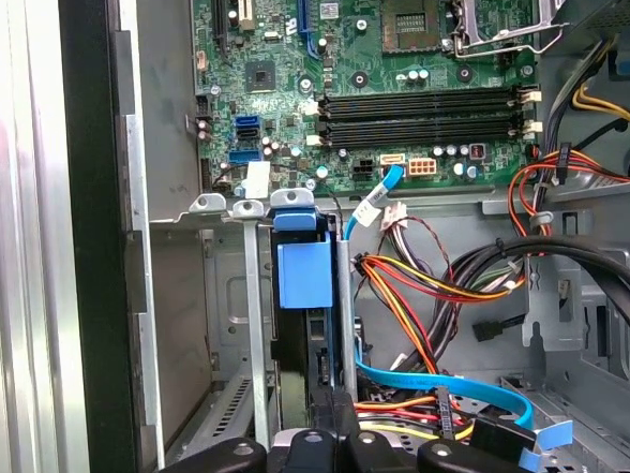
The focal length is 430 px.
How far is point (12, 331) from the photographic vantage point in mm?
334

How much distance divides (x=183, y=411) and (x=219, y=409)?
23 mm

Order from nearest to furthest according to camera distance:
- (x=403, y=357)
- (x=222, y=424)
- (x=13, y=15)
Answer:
(x=222, y=424) → (x=403, y=357) → (x=13, y=15)

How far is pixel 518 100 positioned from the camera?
0.962ft

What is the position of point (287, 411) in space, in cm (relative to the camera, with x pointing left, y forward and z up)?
(1.1, 17.5, -7.3)

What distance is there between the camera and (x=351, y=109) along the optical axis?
302mm

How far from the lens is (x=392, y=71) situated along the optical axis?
30.8 cm

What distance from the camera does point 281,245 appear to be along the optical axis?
6.71 inches

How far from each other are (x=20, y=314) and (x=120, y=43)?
275 mm

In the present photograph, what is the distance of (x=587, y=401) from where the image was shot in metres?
0.263

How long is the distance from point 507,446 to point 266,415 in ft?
0.310

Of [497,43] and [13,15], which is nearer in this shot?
[497,43]

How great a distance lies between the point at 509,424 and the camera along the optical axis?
124 mm

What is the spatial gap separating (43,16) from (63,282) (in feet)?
0.693

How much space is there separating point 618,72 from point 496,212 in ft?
0.445

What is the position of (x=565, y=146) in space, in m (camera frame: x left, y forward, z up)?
(-0.161, 0.274, 0.058)

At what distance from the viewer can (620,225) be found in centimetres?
22.7

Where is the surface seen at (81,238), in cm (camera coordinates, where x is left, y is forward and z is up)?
(8.7, 15.5, -0.1)

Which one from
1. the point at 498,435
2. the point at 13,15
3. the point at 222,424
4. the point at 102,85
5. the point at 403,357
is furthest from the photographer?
the point at 13,15

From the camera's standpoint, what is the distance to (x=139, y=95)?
0.162 metres

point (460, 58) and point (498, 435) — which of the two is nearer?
point (498, 435)

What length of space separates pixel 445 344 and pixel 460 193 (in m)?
0.116

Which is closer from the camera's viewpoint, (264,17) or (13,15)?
(264,17)
